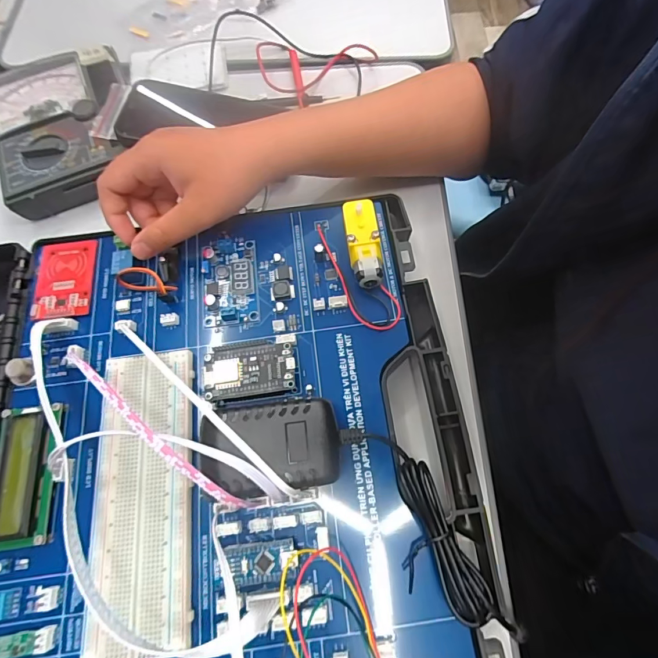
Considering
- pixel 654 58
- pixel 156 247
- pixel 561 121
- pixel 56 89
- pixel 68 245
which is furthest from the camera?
pixel 56 89

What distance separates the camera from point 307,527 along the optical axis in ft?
0.81

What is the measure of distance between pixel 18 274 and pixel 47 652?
0.777ft

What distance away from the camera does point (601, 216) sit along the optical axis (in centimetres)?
19.7

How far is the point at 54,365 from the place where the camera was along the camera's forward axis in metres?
0.29

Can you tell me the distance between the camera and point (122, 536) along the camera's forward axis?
243 mm

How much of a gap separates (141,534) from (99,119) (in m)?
0.34

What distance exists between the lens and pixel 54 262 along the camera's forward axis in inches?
12.24

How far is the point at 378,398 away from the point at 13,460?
0.23 meters

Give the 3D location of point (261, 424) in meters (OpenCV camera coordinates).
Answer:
(-0.037, 0.053, 0.233)

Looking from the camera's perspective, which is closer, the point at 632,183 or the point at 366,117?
the point at 632,183

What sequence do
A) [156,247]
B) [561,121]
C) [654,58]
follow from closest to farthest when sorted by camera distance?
1. [654,58]
2. [561,121]
3. [156,247]

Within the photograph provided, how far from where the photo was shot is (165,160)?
261mm

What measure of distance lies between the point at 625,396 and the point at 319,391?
17.7 centimetres

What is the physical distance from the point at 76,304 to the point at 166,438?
143mm

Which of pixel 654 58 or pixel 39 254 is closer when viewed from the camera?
pixel 654 58

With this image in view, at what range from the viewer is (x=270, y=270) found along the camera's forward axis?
0.30m

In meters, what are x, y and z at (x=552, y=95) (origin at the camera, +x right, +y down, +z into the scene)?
(0.134, -0.140, 0.236)

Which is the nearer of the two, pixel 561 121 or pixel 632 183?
pixel 632 183

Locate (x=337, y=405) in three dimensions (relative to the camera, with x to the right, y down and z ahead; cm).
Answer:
(0.6, 4.9, 27.2)

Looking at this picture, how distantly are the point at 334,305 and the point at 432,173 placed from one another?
156mm

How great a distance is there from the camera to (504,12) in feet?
4.04

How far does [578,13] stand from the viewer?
217mm
